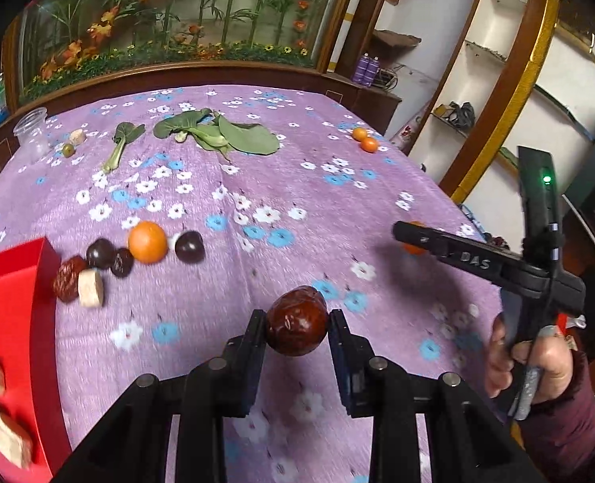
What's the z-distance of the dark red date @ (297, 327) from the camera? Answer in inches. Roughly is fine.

4 inches

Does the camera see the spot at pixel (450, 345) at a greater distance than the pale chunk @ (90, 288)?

Yes

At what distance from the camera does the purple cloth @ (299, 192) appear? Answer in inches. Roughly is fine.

12 inches

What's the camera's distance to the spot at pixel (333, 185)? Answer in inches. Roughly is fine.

13 inches

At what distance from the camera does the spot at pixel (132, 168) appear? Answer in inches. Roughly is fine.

10 inches

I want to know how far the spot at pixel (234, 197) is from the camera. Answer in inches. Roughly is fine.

10 inches

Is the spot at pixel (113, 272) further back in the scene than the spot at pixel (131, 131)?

No

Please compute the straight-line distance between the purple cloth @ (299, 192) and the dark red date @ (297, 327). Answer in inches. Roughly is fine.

9 inches

